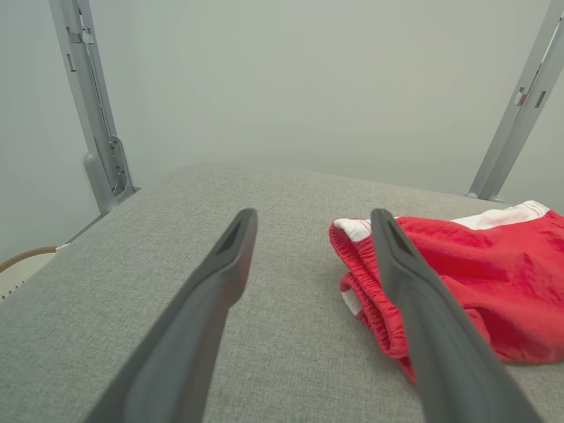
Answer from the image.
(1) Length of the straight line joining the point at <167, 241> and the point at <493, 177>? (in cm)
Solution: That's roughly 74.6cm.
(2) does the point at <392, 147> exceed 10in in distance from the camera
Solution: yes
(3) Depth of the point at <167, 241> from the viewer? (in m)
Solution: Depth: 0.300m.
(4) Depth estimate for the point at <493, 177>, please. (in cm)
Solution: The depth is 67.0cm.
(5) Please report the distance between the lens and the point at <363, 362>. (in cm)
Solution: Somewhere near 19.8cm.
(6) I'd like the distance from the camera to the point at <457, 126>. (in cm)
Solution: About 62.5cm from the camera.
